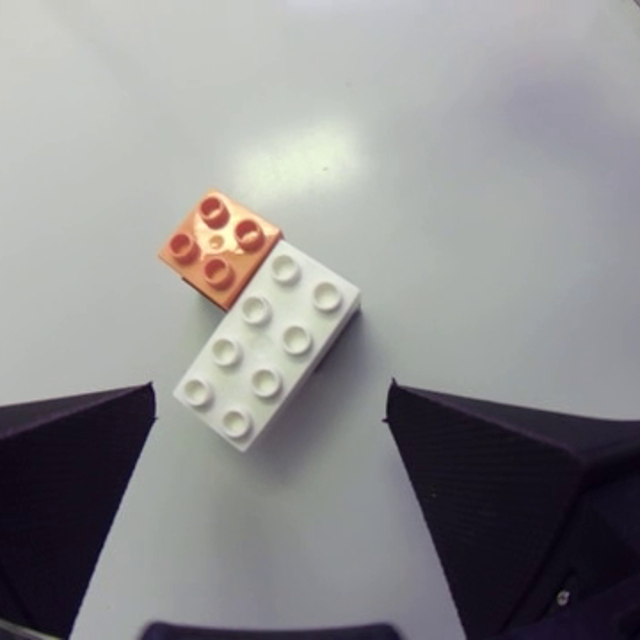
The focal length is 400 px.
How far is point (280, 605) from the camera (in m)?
0.138
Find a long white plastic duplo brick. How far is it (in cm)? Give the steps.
Position in the image: (292, 312)
Endpoints: (210, 424), (323, 267)
Apparent size = √((323 − 210)² + (424 − 267)²) = 193 px
Actual size ≈ 6.2 cm
Depth = focal length × actual size / apparent size = 400 × 6.2 / 193 = 12.8 cm
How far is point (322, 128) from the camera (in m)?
0.178
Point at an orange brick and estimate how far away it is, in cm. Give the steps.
Position in the image: (221, 242)
Endpoints: (191, 284), (245, 209)
Apparent size = √((245 − 191)² + (284 − 209)²) = 92 px
Actual size ≈ 3.1 cm
Depth = focal length × actual size / apparent size = 400 × 3.1 / 92 = 13.5 cm
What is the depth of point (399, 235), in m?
0.161
